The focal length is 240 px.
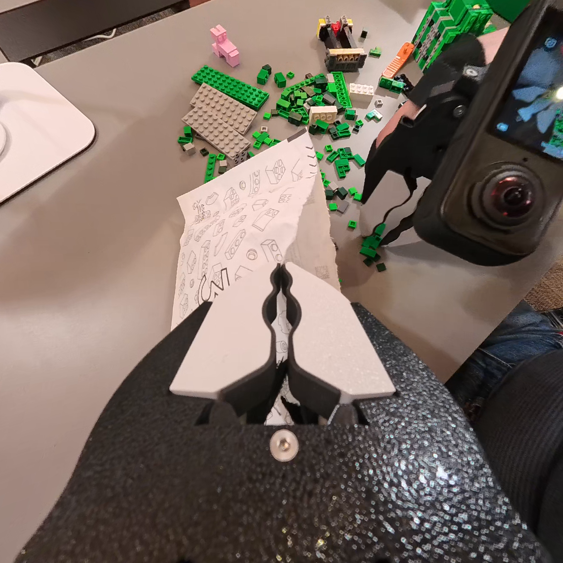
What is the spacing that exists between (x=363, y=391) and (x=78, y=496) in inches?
2.56

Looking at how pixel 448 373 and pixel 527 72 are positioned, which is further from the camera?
pixel 448 373

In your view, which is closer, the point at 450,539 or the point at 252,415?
the point at 450,539

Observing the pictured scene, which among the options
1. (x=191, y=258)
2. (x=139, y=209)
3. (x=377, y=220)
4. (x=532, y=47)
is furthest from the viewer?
(x=139, y=209)

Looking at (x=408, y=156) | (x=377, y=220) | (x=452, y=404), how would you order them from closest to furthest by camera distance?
(x=452, y=404)
(x=408, y=156)
(x=377, y=220)

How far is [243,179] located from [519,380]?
35.9 cm

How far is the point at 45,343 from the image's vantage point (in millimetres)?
211

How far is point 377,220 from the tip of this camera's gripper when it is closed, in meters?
0.13

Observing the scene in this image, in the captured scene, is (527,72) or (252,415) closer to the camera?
(527,72)

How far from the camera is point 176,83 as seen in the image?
305mm

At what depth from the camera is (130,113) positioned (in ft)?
0.94

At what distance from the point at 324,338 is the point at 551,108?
0.12m

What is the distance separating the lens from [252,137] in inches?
11.46

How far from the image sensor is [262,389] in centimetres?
7.1

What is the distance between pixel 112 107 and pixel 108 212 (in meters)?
0.14

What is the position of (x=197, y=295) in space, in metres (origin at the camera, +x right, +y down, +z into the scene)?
(-0.063, 0.010, 0.178)

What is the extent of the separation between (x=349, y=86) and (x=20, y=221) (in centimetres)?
42.3

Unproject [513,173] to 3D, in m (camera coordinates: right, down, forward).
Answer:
(0.083, -0.039, 0.085)

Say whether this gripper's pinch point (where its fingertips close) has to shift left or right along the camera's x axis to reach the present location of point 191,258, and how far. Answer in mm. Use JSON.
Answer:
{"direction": "left", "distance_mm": 75}

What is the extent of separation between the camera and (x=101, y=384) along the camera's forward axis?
206mm

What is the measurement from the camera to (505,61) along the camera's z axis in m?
0.09

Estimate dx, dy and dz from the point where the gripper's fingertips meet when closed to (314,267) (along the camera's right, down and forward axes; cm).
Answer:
(2.1, 0.0, 1.1)

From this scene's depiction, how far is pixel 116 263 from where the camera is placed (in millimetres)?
235

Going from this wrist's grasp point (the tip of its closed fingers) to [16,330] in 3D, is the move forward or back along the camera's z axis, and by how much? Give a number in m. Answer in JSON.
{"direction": "forward", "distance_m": 0.068}

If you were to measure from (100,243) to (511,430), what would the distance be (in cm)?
44.9

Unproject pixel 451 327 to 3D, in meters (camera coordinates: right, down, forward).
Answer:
(0.174, 0.047, 0.242)

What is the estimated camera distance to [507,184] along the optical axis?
0.09m
